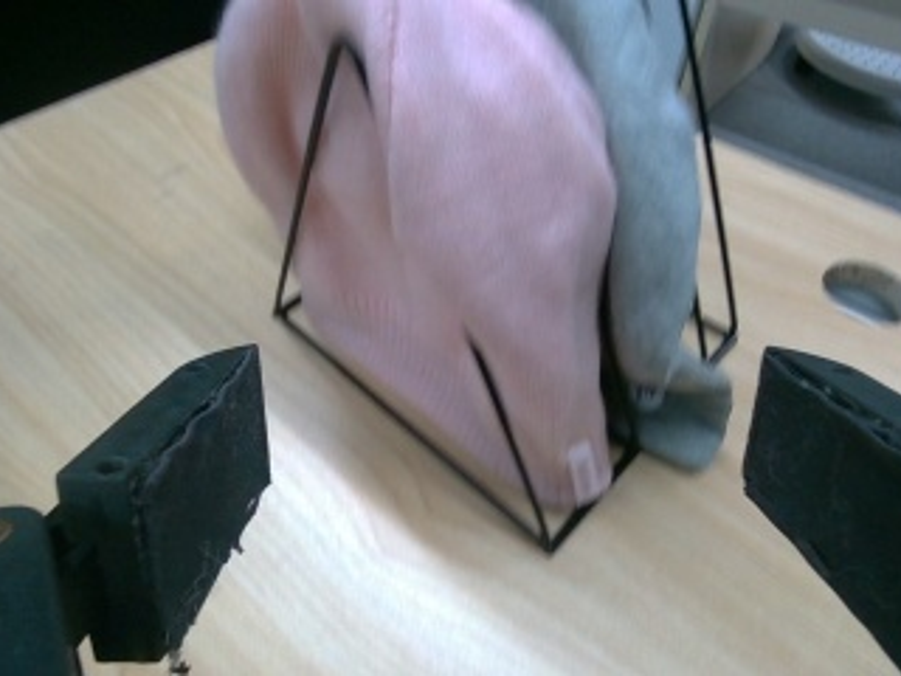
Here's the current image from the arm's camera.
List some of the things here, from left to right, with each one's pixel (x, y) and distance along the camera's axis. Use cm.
pink cloth: [454, 201]; 16.4 cm
gray cloth: [632, 52]; 18.7 cm
black wire rack: [713, 336]; 32.3 cm

